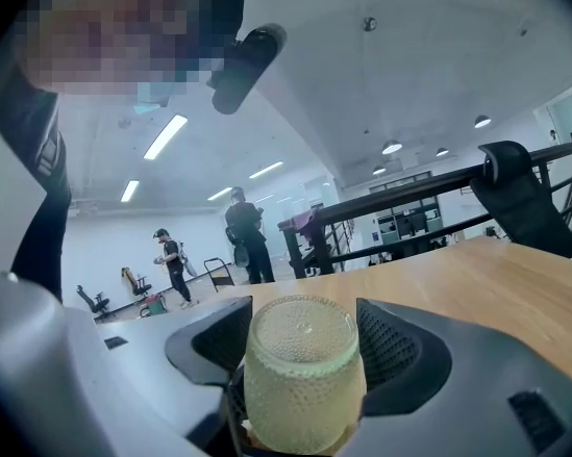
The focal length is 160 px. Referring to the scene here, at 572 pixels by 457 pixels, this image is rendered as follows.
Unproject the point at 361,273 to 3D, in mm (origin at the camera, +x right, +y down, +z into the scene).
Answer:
(264, 162, 510)

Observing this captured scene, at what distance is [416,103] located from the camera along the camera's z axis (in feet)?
7.937

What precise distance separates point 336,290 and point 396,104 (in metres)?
4.440

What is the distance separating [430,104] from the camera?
234.3 cm

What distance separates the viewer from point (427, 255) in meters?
0.423

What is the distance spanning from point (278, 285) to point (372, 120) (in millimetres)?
4398

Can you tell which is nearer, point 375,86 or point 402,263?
point 402,263

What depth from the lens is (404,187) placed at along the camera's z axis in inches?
20.97

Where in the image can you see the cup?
[302,378]

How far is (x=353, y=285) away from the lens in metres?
0.442

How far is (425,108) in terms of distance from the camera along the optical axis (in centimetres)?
252.0

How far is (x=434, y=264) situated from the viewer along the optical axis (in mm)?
345

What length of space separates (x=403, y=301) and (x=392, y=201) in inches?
17.44

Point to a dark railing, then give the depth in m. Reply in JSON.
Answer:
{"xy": [417, 189], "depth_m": 0.505}

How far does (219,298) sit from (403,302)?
2.371 feet

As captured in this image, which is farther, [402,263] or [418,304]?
[402,263]

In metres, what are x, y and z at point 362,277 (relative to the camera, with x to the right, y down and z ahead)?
(0.251, 0.166, 0.475)

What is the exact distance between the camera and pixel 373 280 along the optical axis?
1.396 feet

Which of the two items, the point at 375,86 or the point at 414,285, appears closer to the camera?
the point at 414,285
